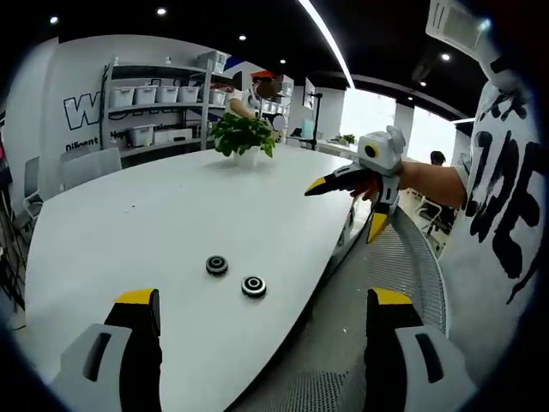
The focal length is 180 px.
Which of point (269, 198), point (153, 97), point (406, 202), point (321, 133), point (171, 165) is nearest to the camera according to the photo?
point (269, 198)

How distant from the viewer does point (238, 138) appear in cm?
88.4

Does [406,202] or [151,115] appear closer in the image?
[151,115]

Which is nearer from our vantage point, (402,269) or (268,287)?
(402,269)

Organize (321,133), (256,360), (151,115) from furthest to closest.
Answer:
(321,133) > (151,115) > (256,360)

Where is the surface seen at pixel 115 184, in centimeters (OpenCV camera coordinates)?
(-73.5, -11.1, 62.2)

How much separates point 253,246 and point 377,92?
589.3cm

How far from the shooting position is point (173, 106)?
1.78 m

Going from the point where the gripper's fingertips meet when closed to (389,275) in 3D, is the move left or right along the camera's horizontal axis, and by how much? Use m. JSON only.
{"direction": "right", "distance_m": 0.170}

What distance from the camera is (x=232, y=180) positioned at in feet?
2.56

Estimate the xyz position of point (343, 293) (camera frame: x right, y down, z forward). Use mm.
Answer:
(128, 150, 275)

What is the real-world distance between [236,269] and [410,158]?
578.5 centimetres

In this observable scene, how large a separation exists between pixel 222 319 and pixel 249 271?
0.12 m

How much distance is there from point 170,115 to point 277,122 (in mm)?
1718

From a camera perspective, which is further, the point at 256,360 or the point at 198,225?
the point at 198,225

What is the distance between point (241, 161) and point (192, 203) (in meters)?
0.49

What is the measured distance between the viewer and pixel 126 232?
0.37m

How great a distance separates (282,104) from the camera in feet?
13.91

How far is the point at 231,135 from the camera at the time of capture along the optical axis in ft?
2.88

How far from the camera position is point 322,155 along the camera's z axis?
170.0 cm

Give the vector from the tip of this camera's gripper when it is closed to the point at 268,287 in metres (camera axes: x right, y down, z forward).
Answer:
(-0.006, 0.086, 0.193)

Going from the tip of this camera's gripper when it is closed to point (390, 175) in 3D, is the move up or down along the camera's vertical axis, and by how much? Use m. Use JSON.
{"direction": "up", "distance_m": 0.118}

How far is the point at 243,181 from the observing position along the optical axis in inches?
30.87

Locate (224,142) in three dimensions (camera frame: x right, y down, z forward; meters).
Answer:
(-0.246, -0.349, 0.904)

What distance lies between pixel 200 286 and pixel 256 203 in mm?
358

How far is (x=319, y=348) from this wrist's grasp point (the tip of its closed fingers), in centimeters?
17.6

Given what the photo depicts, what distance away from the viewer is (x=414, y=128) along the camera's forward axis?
12.016 feet
